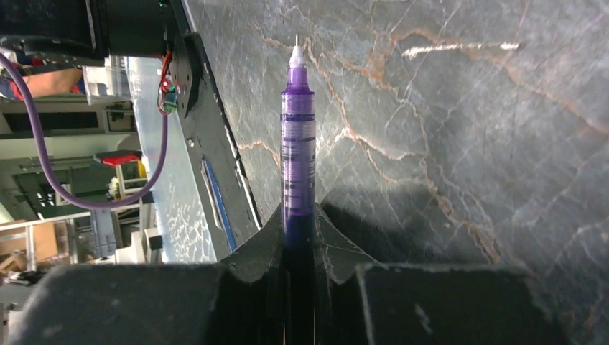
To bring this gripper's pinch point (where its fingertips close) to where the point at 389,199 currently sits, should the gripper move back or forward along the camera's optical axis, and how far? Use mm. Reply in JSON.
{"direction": "back", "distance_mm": 37}

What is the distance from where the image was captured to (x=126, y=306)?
31mm

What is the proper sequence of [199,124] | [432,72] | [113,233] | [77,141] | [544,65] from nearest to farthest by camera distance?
[544,65], [432,72], [199,124], [113,233], [77,141]

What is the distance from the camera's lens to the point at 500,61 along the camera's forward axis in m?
0.076

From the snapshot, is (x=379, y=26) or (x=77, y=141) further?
(x=77, y=141)

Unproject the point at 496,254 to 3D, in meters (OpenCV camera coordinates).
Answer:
(0.052, 0.022, 0.083)

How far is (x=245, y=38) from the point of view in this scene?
0.197 metres

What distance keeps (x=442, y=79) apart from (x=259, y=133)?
0.418ft

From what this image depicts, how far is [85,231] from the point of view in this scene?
3851mm

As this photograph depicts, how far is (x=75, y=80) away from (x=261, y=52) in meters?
1.484

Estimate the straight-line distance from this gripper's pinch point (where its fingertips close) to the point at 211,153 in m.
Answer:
0.162

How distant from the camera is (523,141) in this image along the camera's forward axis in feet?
0.243

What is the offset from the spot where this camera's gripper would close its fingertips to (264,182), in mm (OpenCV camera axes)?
(-23, -11, 50)

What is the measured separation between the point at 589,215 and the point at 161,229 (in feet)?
2.236

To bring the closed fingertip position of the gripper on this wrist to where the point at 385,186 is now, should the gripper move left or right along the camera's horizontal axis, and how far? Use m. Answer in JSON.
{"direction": "right", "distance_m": 0.032}

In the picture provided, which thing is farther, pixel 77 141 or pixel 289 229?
pixel 77 141

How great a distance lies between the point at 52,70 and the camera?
3.946ft

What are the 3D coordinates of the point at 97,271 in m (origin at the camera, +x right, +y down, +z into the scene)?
(-0.023, 0.011, 0.034)

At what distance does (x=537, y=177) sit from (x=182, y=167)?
0.386 m

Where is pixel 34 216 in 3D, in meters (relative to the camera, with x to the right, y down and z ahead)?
(-3.325, 0.534, 3.803)

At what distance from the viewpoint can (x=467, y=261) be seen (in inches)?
3.53

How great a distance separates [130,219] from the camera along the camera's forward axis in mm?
3455

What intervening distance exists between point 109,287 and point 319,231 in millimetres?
76

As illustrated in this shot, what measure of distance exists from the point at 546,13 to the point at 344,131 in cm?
7.3

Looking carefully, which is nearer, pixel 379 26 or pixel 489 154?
pixel 489 154

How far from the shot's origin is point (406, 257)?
109mm

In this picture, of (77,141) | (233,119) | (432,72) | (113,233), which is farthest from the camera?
(77,141)
